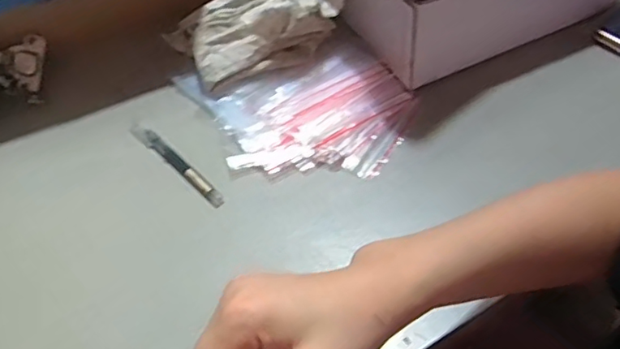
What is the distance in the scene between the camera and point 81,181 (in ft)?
1.851

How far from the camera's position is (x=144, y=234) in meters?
0.530

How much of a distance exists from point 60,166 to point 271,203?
209 millimetres

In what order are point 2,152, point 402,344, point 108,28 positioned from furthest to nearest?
point 108,28
point 2,152
point 402,344

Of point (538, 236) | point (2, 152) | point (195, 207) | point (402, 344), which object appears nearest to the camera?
point (538, 236)

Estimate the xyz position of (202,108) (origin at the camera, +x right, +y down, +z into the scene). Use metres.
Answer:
(-0.107, -0.066, 0.601)

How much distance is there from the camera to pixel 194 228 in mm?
523

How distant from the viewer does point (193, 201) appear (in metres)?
0.533

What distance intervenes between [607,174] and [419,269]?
16.5 cm

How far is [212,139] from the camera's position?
0.574 m

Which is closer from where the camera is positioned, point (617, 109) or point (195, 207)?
point (195, 207)

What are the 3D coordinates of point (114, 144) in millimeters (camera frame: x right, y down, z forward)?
(-187, -29, 582)

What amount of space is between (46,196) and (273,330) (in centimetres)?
35.6

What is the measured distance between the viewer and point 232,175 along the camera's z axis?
541 mm

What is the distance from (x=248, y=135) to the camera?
56.7 cm

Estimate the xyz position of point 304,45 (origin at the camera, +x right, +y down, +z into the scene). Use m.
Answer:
(-0.005, -0.133, 0.613)

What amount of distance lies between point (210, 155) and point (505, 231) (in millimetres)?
307

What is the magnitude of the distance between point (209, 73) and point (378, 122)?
17.3 cm

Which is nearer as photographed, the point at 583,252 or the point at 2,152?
the point at 583,252

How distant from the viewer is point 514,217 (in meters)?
0.350

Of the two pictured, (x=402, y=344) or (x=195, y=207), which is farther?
(x=195, y=207)

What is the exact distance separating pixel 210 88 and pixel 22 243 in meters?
0.220

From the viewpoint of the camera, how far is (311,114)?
560 mm
